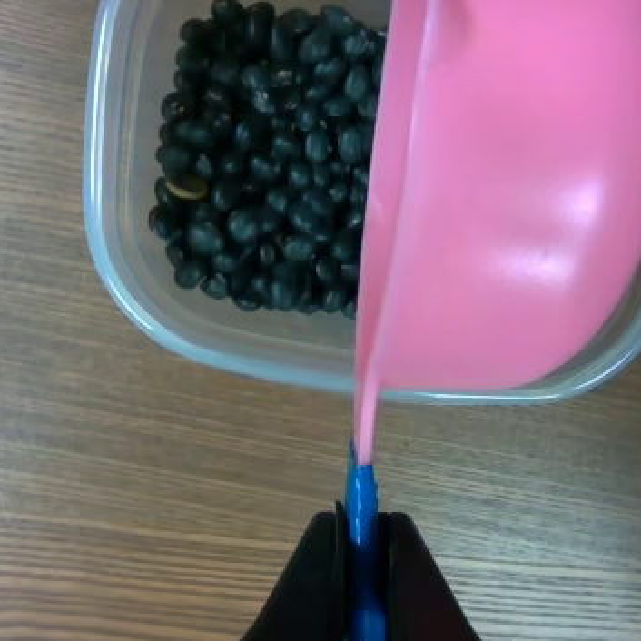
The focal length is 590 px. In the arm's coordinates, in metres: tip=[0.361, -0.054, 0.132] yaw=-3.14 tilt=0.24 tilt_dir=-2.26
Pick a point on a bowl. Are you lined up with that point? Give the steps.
Bowl: pixel (287, 347)
Spot straight below the gripper: (325, 393)
Error right in the image ~ -0.010 m
Error up in the image ~ 0.012 m
Image right, in the arm's axes = (cos(yaw), sin(yaw)) = (cos(-3.14), sin(-3.14)) = (-1.000, -0.002)
Image up, in the arm's axes = (-sin(yaw), cos(yaw)) = (0.002, -1.000)
Move = error right * image right + error up * image up = -0.010 * (-1.000, -0.002) + 0.012 * (0.002, -1.000) = (0.010, -0.012) m
Target = tip + move = (0.361, -0.054) + (0.010, -0.012) = (0.371, -0.066) m
Length of the move = sqrt(0.010**2 + (-0.012)**2) = 0.016 m
Lined up (within 0.02 m)? 0.016 < 0.02, so yes
